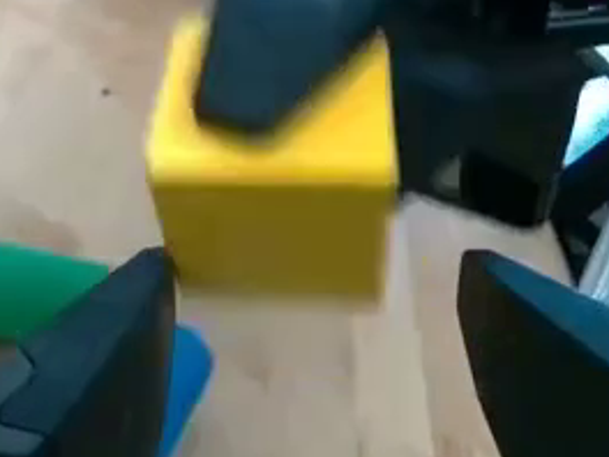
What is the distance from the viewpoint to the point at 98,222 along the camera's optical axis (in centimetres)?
29.5

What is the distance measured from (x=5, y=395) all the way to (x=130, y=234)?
245 mm

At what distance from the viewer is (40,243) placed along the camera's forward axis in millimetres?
270

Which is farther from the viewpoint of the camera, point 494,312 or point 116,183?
point 116,183

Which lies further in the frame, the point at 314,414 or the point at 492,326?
the point at 314,414

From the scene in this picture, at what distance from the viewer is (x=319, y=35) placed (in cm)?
9.2

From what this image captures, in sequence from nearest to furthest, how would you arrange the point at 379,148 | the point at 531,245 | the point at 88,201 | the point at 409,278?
1. the point at 379,148
2. the point at 88,201
3. the point at 409,278
4. the point at 531,245

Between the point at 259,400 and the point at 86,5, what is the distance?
222 mm

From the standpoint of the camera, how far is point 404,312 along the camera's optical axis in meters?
0.41

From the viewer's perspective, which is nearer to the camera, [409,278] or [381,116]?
[381,116]

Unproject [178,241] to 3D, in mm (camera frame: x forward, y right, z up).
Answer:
(99, -17, -2)

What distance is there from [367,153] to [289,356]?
0.25 meters

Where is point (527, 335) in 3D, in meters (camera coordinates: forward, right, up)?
(0.087, 0.024, -0.012)

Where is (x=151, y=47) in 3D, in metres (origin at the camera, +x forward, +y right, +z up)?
(0.396, -0.084, 0.099)

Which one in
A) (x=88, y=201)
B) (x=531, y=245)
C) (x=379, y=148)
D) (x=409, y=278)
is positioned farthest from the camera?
(x=531, y=245)

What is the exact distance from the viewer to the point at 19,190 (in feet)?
0.91

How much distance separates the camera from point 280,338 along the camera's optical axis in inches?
13.04

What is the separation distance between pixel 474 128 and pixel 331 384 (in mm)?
217

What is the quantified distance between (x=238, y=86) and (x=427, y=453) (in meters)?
0.30

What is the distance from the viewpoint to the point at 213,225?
0.10 m

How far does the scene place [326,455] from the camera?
309 mm

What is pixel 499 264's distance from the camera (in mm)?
100

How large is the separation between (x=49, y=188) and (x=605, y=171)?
1.594ft
